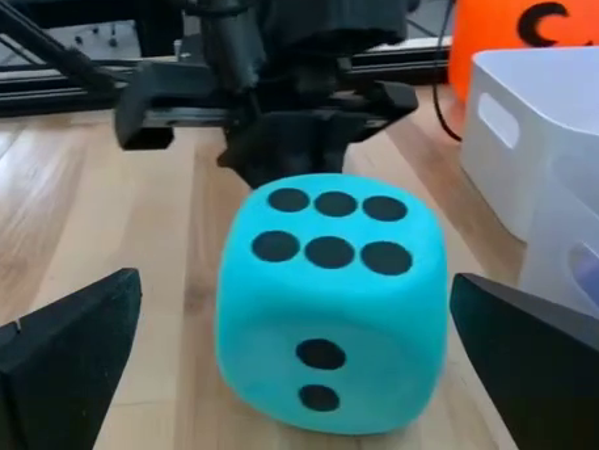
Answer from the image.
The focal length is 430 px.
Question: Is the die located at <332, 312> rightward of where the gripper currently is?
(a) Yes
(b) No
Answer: a

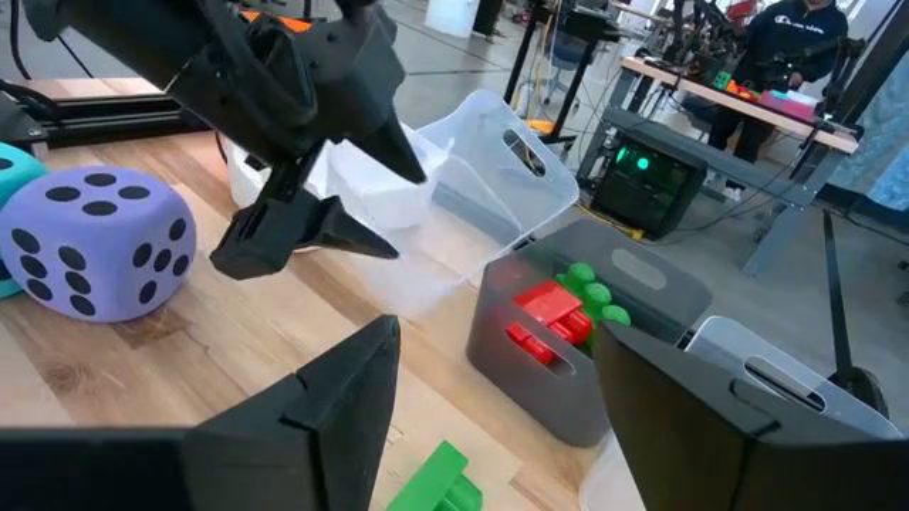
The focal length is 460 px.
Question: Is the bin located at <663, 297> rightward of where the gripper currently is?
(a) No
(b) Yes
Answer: b

